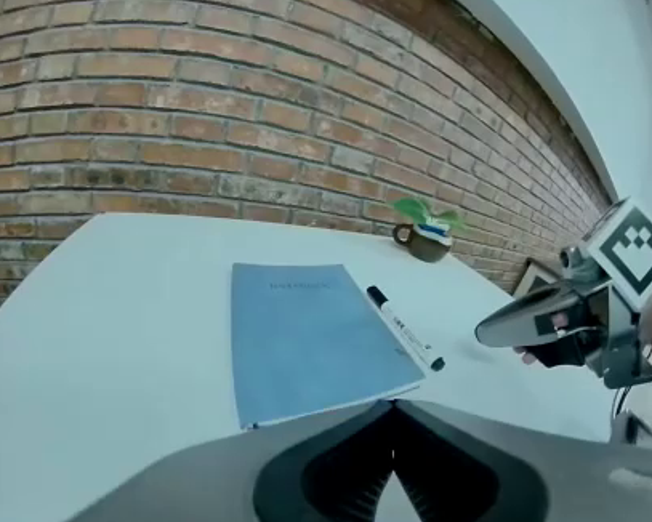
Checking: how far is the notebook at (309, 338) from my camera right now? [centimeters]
21.8 cm.
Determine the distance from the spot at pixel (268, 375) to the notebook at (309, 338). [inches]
2.1 in.
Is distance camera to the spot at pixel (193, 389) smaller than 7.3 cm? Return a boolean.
False
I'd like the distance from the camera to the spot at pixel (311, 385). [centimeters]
17.3 cm.
